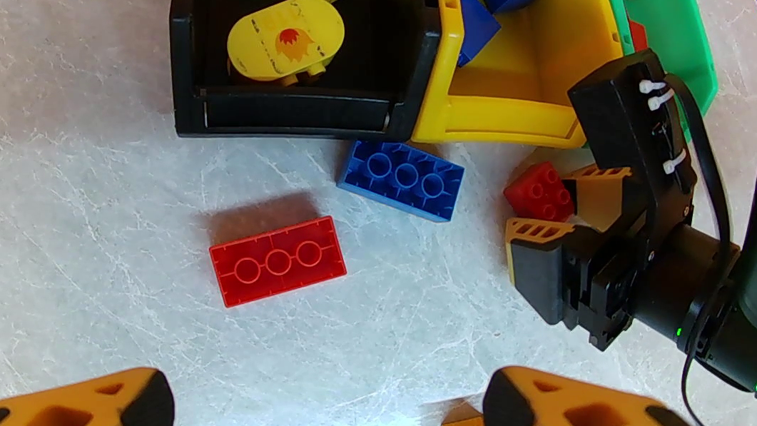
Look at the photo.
The blue brick located at 396,174 has a width of 3 centimeters.
The distance from the camera to the black bin located at 367,95 is 23 centimeters.
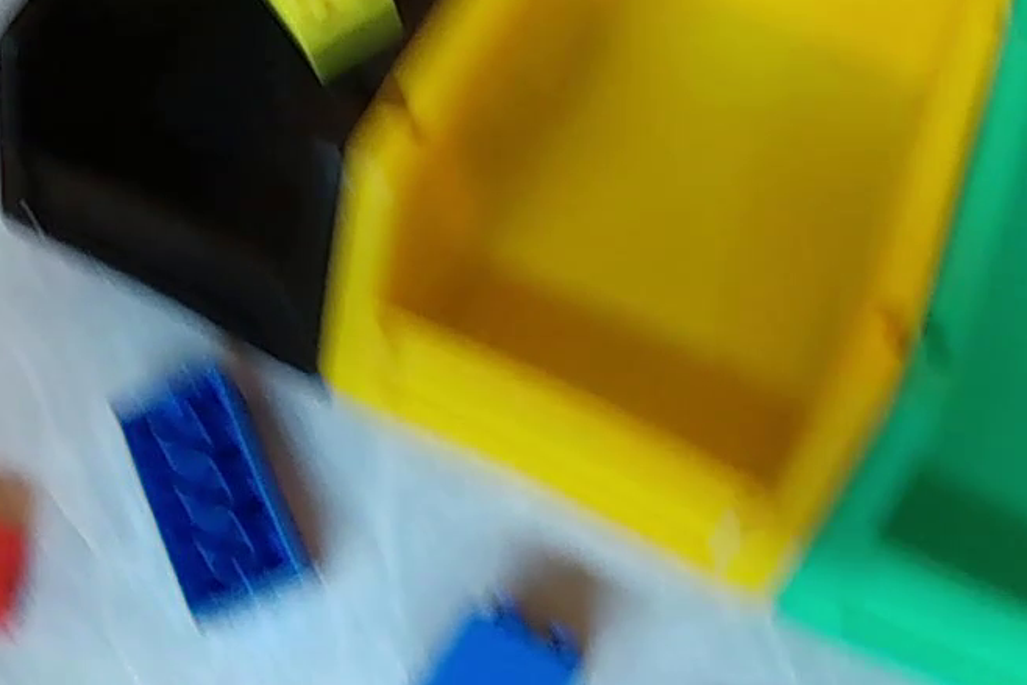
The distance from the camera to the blue brick located at 209,481 is 27 centimeters.
